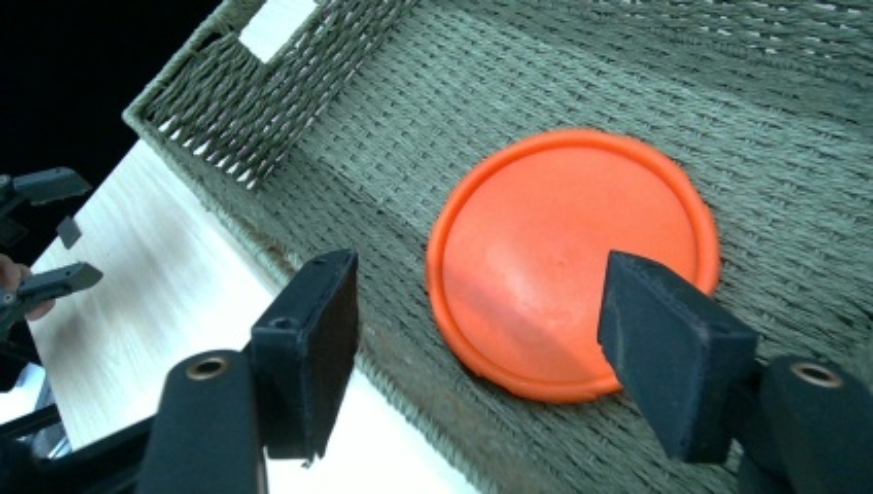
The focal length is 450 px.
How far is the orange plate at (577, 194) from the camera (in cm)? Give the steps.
Actual span ≈ 15.1 cm
Edges: (464, 363), (664, 155)
Span in the image = √((664 - 464)² + (363 - 155)²) = 289 px
Depth = focal length · actual span / span in the image = 450 · 15.1 / 289 = 23.5 cm
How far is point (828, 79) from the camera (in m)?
0.235
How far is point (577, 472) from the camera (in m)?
0.216
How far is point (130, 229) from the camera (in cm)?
45.2
